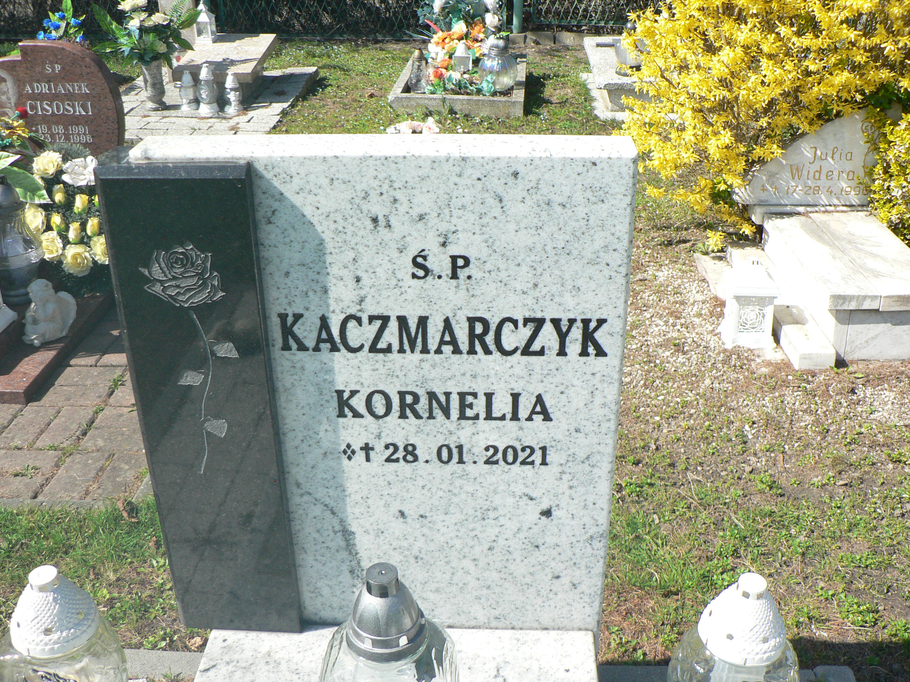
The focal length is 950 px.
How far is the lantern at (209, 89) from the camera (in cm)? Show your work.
Endpoints: (206, 63), (209, 116)
True span: about 26.5 cm
Span in pixels = sqrt((209 - 206)^2 + (116 - 63)^2) = 53 px
Distance from the camera = focal length * true span / span in pixels = 950 * 26.5 / 53 = 475.0 cm
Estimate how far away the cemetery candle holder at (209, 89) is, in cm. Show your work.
Endpoints: (206, 63), (209, 116)
True span: about 26.4 cm
Span in pixels = sqrt((209 - 206)^2 + (116 - 63)^2) = 53 px
Distance from the camera = focal length * true span / span in pixels = 950 * 26.4 / 53 = 473.2 cm
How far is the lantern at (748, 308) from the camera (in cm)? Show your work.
Endpoints: (754, 258), (748, 347)
True span: about 25.0 cm
Span in pixels = sqrt((754 - 748)^2 + (347 - 258)^2) = 89 px
Distance from the camera = focal length * true span / span in pixels = 950 * 25.0 / 89 = 266.9 cm
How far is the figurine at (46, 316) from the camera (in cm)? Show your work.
Endpoints: (39, 278), (39, 345)
True span: about 19.0 cm
Span in pixels = 345 - 278 = 67 px
Distance from the camera = focal length * true span / span in pixels = 950 * 19.0 / 67 = 269.4 cm
